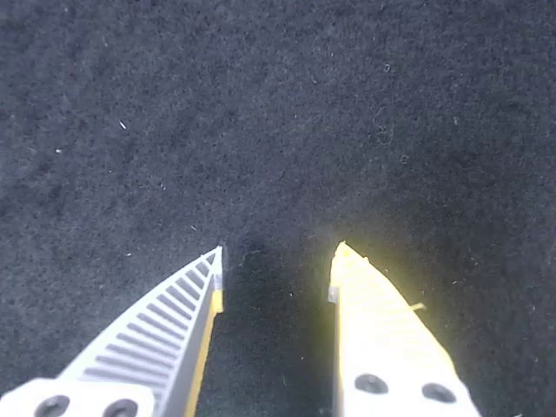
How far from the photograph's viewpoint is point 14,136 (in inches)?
5.04

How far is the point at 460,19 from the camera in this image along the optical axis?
13.8 cm

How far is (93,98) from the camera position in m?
0.130

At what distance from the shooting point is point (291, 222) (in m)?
0.135

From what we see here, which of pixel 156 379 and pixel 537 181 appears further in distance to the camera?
pixel 537 181

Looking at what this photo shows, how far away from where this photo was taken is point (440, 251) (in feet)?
0.459

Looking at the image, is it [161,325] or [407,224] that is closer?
[161,325]

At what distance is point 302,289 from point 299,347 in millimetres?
20

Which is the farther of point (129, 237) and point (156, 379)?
point (129, 237)

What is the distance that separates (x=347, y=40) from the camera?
13.6cm

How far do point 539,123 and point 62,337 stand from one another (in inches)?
7.08

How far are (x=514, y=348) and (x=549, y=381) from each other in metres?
0.020

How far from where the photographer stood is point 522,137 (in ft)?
0.464

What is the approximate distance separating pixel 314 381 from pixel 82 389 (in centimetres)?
8.8

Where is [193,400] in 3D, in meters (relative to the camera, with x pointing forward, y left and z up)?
(0.089, 0.017, -0.044)

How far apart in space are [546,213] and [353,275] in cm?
8.6

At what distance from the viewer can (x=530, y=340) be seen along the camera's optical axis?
0.471 feet

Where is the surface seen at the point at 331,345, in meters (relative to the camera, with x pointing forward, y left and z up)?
(0.137, -0.022, -0.049)

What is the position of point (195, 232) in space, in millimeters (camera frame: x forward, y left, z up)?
(133, 24, -10)

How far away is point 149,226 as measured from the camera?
132mm

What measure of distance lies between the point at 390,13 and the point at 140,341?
0.128m
